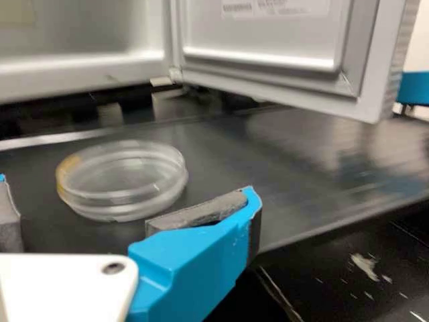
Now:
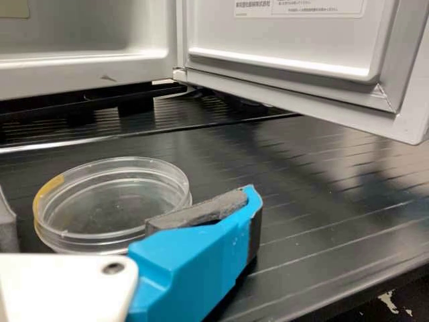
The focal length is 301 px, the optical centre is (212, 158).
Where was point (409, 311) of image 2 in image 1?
[387, 277]
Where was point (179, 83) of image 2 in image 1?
[176, 82]
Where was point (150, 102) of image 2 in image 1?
[149, 98]
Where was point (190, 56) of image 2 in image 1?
[184, 57]
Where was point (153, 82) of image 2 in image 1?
[151, 80]
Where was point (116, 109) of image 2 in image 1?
[118, 105]
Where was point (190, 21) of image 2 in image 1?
[184, 24]
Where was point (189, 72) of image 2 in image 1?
[184, 71]
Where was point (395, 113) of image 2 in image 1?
[356, 98]
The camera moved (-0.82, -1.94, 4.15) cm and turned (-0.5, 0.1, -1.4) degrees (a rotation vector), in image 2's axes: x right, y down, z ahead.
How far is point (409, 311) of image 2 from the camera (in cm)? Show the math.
In image 1: (387, 277)
Lens distortion: small
Corrected for the turn = (387, 277) rotated by (0.5, -0.1, 1.4) degrees = (383, 278)
Parallax in y = 278 - 311 = -33 px
Pixels from centre = 278 - 158 = 120 px
Depth = (focal length × move down - pixels from centre × move ahead) / parallax = (301 × (-1.94) - 120 × 4.15) / (-33) = (-583.94 - 498) / (-33) = -1081.94 / (-33) = 32.8 cm
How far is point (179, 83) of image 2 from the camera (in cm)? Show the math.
In image 1: (176, 82)
Lens distortion: small
Corrected for the turn = (176, 82) rotated by (0.5, -0.1, 1.4) degrees = (177, 78)
Parallax in y = 78 - 83 = -5 px, too small to triangulate
Depth ≈ 48.6 cm
